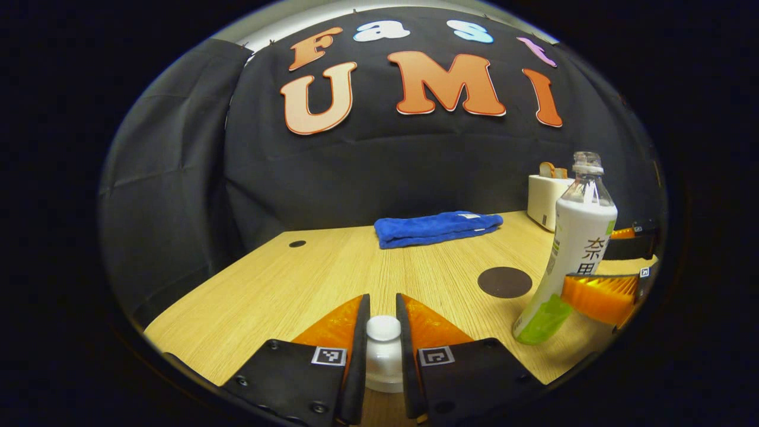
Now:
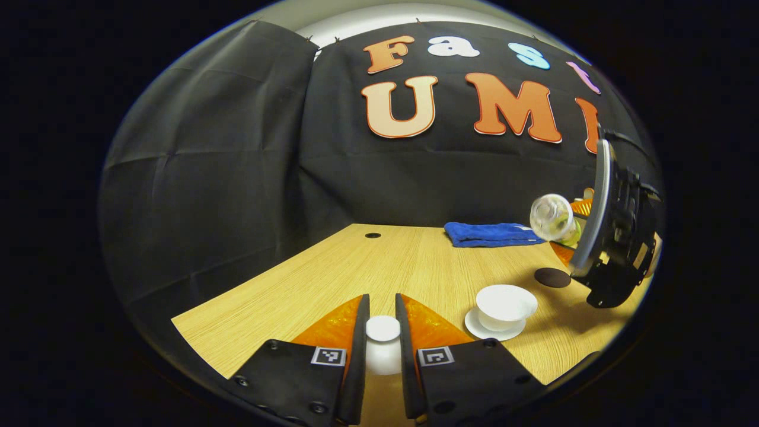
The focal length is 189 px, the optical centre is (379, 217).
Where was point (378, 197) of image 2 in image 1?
[301, 201]
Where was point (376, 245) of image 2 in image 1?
[296, 256]
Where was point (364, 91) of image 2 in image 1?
[283, 89]
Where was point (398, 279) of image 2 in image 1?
[303, 294]
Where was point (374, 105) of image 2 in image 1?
[291, 102]
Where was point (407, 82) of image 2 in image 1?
[324, 72]
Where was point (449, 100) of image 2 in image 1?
[369, 84]
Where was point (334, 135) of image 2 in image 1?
[254, 140]
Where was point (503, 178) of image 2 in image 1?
[437, 162]
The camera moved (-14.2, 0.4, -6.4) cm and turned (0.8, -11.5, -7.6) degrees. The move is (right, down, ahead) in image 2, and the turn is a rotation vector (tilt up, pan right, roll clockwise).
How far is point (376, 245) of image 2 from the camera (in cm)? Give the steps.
In image 1: (296, 256)
Lens distortion: too large to triangulate
Depth by eye ≈ 60.0 cm
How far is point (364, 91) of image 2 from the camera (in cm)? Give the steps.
In image 1: (283, 89)
Lens distortion: too large to triangulate
Depth by eye ≈ 70.9 cm
